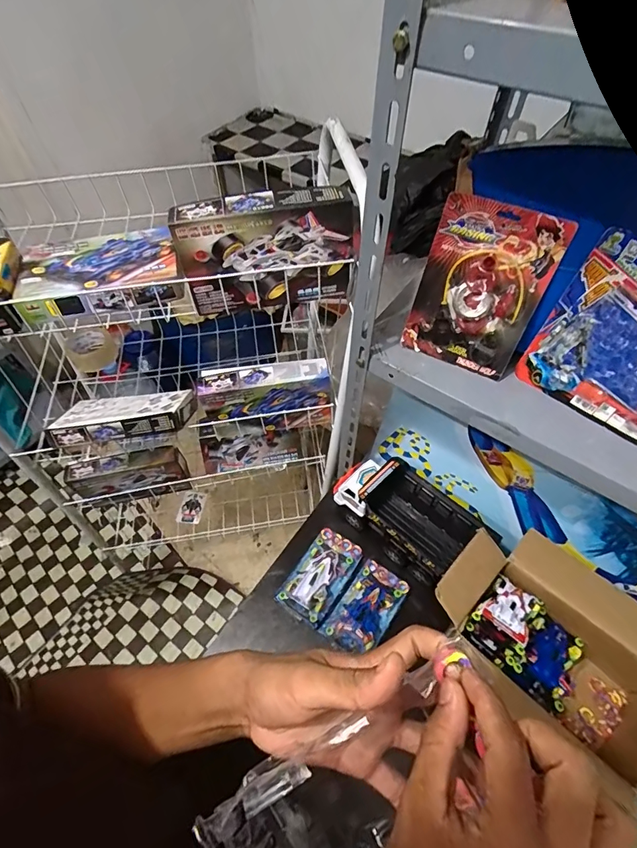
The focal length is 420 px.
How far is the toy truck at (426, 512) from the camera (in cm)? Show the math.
Opposite edges: (334, 487), (499, 548)
Physical size ≈ 34.7 cm
Apparent size = √((499 − 334)² + (548 − 487)²) = 176 px
Distance from the camera = focal length × physical size / apparent size = 420 × 34.7 / 176 = 82.8 cm
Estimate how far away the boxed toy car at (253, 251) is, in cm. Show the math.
Opposite edges: (177, 261), (359, 240)
Physical size ≈ 25.2 cm
Apparent size = √((359 − 177)² + (261 − 240)²) = 183 px
Distance from the camera = focal length × physical size / apparent size = 420 × 25.2 / 183 = 57.8 cm
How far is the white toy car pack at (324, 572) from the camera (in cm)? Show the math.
Opposite edges: (348, 539), (295, 614)
Physical size ≈ 18.0 cm
Apparent size = √((348 − 295)² + (614 − 539)²) = 92 px
Distance from the camera = focal length × physical size / apparent size = 420 × 18.0 / 92 = 82.2 cm
